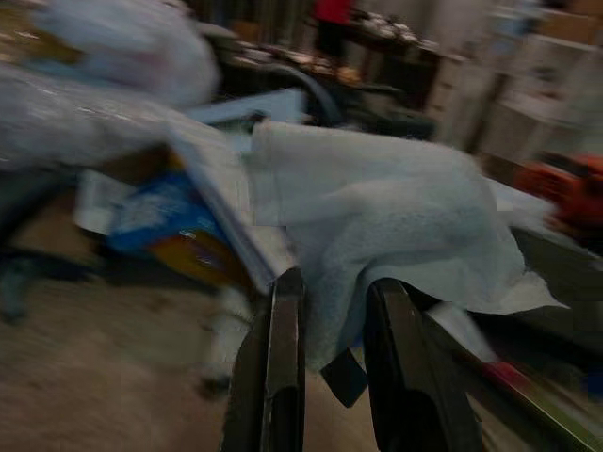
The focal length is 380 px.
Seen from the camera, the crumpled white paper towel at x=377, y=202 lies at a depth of 9.8 cm.
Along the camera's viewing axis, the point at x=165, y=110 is 29.0 cm out.
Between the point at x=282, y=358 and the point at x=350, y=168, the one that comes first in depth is the point at x=282, y=358.
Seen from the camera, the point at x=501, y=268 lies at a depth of 10.8 cm.
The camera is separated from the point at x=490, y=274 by 10.7 cm.
